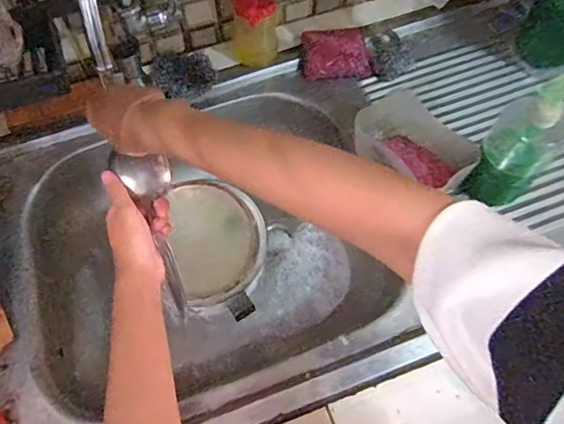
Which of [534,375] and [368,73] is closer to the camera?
[534,375]

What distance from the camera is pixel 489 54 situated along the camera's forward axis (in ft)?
2.463

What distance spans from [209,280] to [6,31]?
444 millimetres

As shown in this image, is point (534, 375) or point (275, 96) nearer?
point (534, 375)

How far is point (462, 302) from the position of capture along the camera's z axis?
0.956 feet

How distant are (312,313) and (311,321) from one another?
12 mm

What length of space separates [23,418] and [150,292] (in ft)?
0.721

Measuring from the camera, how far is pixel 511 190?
0.609 meters

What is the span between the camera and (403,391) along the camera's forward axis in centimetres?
54.0

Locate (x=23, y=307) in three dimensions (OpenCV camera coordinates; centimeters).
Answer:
(-31.3, 11.3, 58.0)

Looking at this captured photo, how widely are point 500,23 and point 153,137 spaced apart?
1.918 feet

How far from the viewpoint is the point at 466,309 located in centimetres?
29.0

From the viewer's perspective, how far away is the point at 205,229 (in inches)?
26.06

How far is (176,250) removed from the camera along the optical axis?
0.653m

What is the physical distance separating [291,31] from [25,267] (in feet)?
1.734

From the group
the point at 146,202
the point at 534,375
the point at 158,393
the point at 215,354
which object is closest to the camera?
the point at 534,375

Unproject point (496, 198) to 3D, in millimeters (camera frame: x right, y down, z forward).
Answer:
(258, -20, 630)

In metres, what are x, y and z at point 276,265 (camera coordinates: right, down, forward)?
(-0.013, 0.074, 0.725)

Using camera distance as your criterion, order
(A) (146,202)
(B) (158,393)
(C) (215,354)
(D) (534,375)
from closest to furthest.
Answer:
(D) (534,375)
(B) (158,393)
(A) (146,202)
(C) (215,354)

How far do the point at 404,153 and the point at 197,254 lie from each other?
11.80 inches

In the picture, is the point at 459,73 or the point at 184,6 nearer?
the point at 184,6

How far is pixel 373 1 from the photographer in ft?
2.479

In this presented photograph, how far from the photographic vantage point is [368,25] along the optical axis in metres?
0.750
